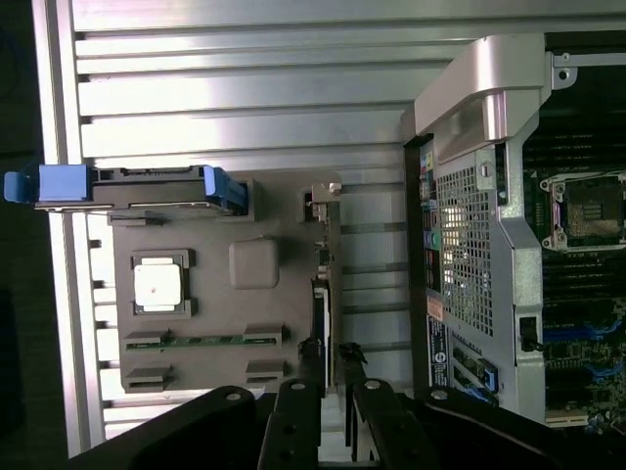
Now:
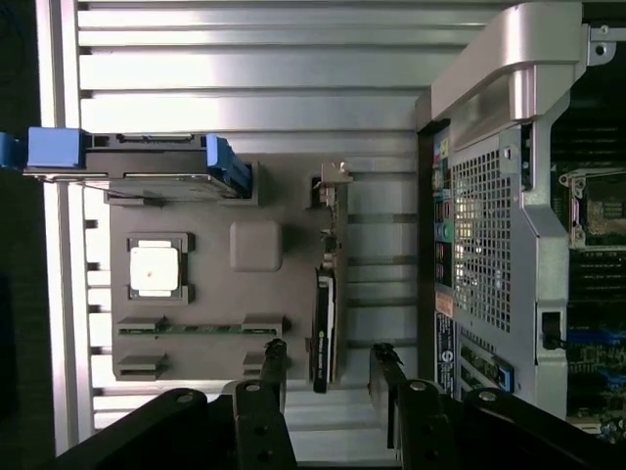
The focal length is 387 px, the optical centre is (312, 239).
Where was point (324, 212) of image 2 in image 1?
[317, 226]
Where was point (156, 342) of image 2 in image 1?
[161, 355]
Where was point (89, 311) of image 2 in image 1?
[96, 327]
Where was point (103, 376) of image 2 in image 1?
[112, 389]
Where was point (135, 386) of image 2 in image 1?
[143, 397]
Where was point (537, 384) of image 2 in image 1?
[517, 383]
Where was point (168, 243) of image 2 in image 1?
[170, 260]
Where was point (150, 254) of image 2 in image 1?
[153, 271]
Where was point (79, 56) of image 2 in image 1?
[78, 84]
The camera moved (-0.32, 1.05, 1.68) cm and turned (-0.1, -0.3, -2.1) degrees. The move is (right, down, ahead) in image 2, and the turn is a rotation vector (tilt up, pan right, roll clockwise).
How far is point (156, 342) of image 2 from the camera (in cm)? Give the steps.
Same point in image 1: (161, 355)
Lens distortion: small
Corrected for the turn = (161, 355) rotated by (0.1, 0.3, 2.1) degrees = (159, 348)
Parallax in y = 348 - 342 = 6 px, too small to triangulate
Depth ≈ 35.4 cm
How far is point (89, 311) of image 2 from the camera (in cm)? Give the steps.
Same point in image 1: (96, 327)
Lens distortion: small
Corrected for the turn = (96, 327) rotated by (0.1, 0.3, 2.1) degrees = (96, 318)
Parallax in x = 96 - 89 = 7 px, too small to triangulate
Depth ≈ 36.3 cm
